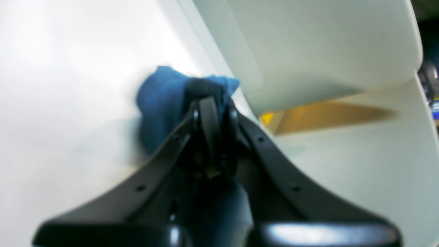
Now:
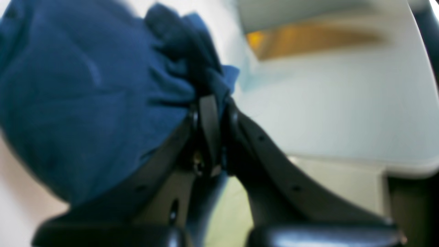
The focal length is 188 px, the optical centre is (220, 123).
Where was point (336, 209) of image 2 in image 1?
on the gripper
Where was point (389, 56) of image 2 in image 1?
[396, 130]
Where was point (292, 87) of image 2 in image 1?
[305, 161]
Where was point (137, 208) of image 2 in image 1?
on the gripper
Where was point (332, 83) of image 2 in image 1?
[343, 157]
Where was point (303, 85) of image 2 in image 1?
[316, 159]
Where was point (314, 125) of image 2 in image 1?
hidden
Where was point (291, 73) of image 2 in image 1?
[304, 147]
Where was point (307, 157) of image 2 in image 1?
hidden
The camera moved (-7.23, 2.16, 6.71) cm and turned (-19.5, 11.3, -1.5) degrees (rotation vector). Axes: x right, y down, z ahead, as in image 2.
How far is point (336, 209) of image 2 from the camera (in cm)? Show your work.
Match in image 1: it moves with the camera, so can't triangulate
Depth: about 4.9 cm
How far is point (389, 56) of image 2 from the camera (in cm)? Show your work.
Match in image 1: (396, 130)
Lens distortion: small
Without the rotation = (396, 130) rotated by (19.5, -11.3, 1.5) degrees = (342, 72)
Shift in x = 342 - 389 = -47 px
Pixels from centre = 342 - 220 = 122 px
Depth = (focal length * move right - pixels from centre * move ahead) / shift = (188 * (-7.23) - 122 * 6.71) / (-47) = (-1359.24 - 818.62) / (-47) = -2177.86 / (-47) = 46.3 cm
